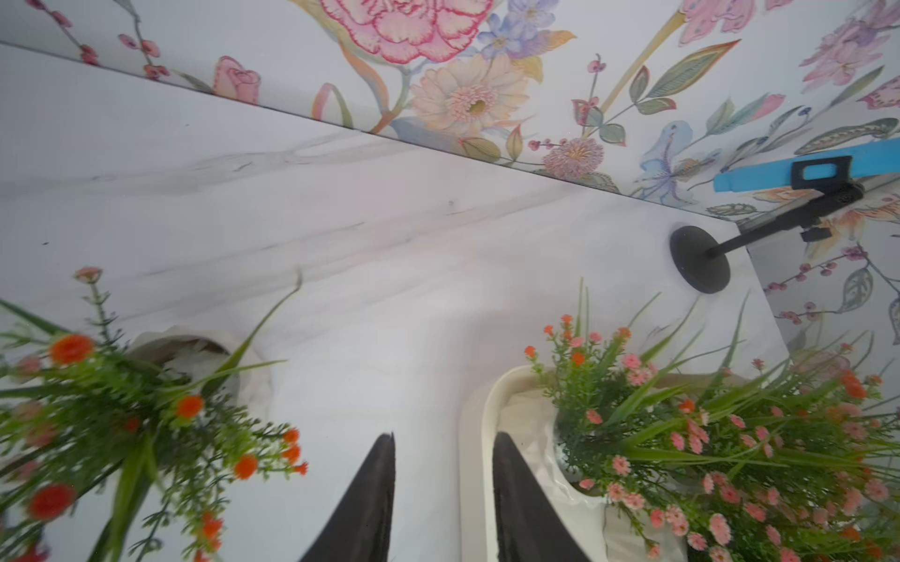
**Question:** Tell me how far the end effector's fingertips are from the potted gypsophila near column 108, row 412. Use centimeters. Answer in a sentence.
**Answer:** The distance from the fingertips to the potted gypsophila near column 108, row 412 is 15.2 cm.

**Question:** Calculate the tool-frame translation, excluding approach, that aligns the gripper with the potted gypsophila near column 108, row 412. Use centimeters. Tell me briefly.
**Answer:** It's 14.6 cm to the left and 2.4 cm down.

